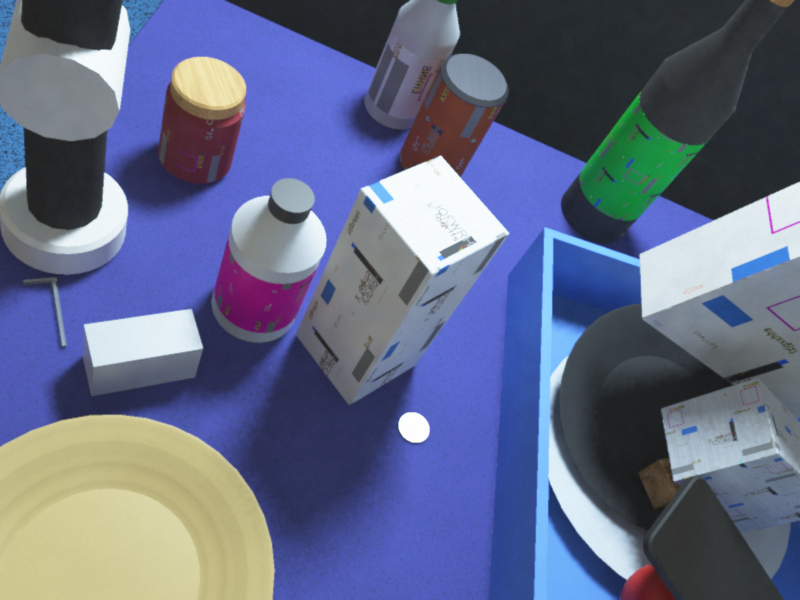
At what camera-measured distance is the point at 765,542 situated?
0.690 meters

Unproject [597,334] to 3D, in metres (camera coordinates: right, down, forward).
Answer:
(0.171, 0.030, 0.709)

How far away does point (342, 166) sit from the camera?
31.09 inches

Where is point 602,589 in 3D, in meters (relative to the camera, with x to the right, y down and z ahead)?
(0.156, 0.223, 0.632)

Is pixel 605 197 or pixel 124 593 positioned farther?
pixel 605 197

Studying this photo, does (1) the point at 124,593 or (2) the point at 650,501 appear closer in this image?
(1) the point at 124,593

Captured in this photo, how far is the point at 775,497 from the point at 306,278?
0.386 metres

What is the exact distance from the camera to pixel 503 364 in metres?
0.721

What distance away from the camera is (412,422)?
65.8cm

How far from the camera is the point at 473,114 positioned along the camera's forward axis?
0.727 m

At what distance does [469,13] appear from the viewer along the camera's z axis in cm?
97.6

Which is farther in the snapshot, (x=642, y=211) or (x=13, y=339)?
(x=642, y=211)

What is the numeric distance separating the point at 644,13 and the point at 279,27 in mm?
409

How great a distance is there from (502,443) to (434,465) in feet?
0.202

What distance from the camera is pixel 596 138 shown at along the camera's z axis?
1.070m

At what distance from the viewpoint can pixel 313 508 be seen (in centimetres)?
59.4

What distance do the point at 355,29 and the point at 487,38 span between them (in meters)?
0.167
